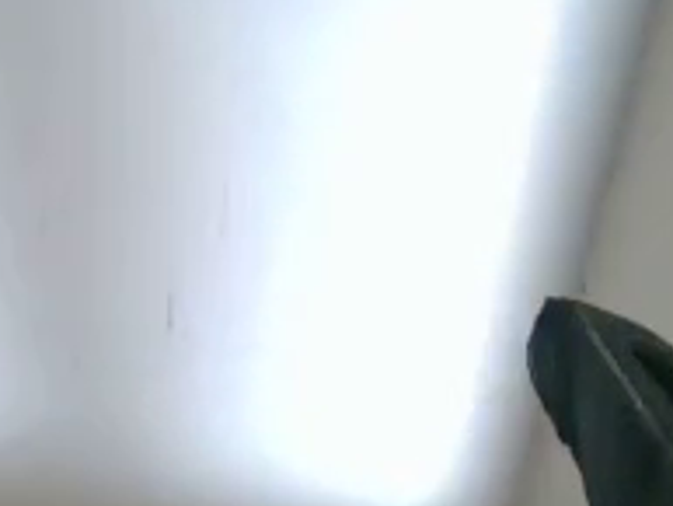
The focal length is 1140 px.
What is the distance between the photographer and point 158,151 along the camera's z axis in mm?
314

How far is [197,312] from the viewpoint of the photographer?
324mm

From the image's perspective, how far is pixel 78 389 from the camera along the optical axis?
0.318 meters

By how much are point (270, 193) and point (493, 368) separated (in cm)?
7.8

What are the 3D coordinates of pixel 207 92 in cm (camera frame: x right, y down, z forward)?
(-3.5, -4.3, 31.5)

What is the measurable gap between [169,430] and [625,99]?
145 mm

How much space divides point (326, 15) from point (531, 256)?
84 mm

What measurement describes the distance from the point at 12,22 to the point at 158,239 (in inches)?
2.80

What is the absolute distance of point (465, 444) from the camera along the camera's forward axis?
0.340 metres

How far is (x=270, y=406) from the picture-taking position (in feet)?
1.086

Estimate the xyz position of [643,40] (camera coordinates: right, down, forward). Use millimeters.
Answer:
(70, -50, 310)

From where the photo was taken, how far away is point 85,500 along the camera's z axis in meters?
0.321

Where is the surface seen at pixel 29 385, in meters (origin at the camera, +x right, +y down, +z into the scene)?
(-0.086, 0.037, 0.314)

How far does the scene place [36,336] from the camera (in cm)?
31.3

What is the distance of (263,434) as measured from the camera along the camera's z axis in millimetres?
331

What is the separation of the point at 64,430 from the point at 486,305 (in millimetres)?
123

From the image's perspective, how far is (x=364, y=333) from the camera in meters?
0.335

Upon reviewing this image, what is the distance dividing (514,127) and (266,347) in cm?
8.8
